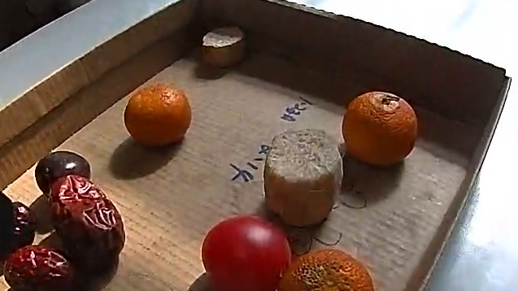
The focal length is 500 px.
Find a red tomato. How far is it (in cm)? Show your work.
Position in the image: (244, 257)
Opposite edges: (204, 237), (281, 275)
Span in pixels = √((281 - 204)² + (275 - 237)²) = 86 px
Real span ≈ 3.1 cm
Distance from the camera = focal length × real span / span in pixels = 500 × 3.1 / 86 = 18.0 cm
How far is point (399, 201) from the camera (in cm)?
21.4
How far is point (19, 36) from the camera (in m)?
1.855
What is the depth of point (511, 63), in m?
0.289
